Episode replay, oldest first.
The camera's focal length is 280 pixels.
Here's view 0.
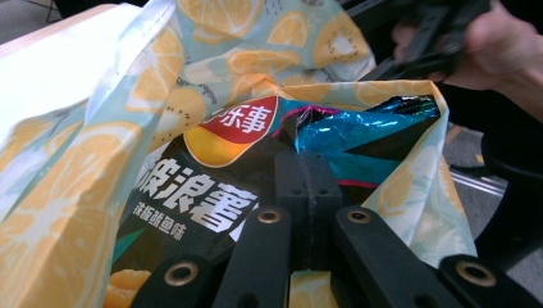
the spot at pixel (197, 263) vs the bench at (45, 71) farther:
bench at (45, 71)
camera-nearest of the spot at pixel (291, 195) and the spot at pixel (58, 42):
spot at pixel (291, 195)
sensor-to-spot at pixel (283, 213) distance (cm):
7.6
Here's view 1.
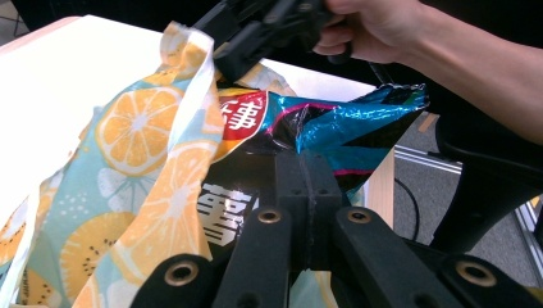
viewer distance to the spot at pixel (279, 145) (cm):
13.9
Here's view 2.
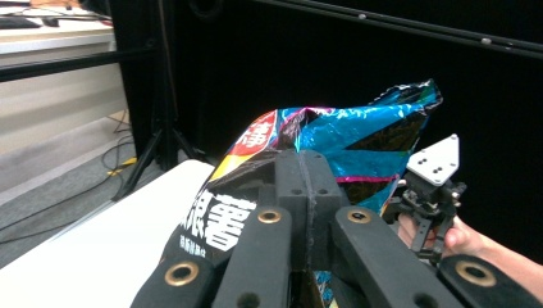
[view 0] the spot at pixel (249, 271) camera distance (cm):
5.6
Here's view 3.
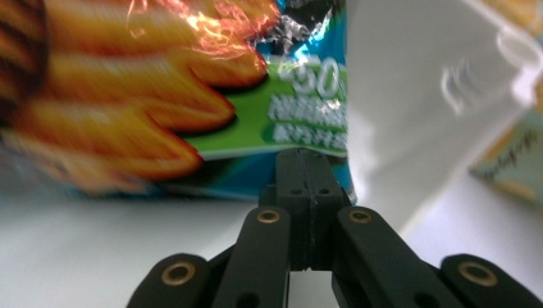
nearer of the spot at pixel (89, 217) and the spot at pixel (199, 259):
spot at pixel (199, 259)
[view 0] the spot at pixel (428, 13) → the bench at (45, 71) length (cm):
40.3
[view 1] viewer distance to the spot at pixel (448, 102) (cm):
38.8
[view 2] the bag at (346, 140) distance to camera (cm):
13.6
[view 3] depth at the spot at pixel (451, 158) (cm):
11.3
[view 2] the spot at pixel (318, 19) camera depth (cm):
118.1
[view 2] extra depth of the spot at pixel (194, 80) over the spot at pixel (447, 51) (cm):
53.4
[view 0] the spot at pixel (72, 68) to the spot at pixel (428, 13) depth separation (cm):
15.7
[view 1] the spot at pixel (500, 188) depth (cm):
37.3
